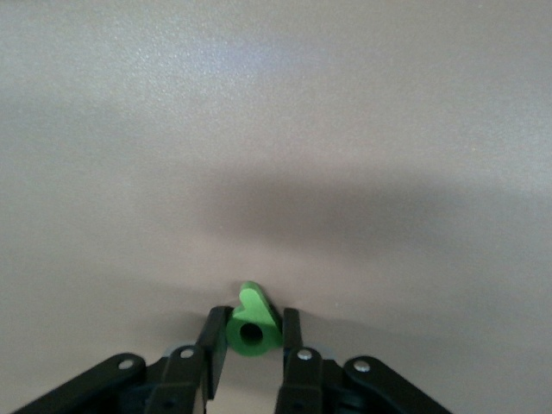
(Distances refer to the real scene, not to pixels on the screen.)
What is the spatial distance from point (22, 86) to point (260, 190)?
0.112 metres

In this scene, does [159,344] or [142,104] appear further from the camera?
[159,344]

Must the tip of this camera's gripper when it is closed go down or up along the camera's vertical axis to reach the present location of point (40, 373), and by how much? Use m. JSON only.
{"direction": "down", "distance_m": 0.025}

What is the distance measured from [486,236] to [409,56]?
0.085 meters

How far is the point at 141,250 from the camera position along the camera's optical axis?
15.5cm

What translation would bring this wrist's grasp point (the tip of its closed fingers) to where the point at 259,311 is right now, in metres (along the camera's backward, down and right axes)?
(0.014, -0.013, 0.002)

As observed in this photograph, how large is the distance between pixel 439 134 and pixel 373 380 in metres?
0.100

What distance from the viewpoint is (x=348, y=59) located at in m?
0.136

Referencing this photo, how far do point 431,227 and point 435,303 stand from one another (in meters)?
0.037

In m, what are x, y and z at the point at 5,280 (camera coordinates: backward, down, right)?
(-0.160, 0.035, -0.132)

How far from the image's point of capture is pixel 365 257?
15.1cm

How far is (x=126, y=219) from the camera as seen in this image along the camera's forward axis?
0.152 metres

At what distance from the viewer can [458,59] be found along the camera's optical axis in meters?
0.134

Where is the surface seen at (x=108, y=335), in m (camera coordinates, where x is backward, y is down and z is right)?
(-0.164, 0.063, -0.084)

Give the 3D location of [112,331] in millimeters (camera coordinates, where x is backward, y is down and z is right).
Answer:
(-163, 61, -82)

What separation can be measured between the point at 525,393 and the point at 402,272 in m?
0.088

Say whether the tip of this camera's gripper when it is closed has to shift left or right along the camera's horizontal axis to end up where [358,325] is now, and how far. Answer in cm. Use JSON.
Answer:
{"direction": "right", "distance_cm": 4.9}

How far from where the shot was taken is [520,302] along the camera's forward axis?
0.152 m

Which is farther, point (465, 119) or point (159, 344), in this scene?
point (159, 344)

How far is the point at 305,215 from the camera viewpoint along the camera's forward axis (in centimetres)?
14.8

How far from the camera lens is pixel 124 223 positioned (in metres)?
0.153

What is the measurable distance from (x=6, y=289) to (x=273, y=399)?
0.142 meters

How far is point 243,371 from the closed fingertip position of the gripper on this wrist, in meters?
0.022

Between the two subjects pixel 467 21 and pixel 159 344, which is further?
pixel 159 344

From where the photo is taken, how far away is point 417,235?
0.148 metres
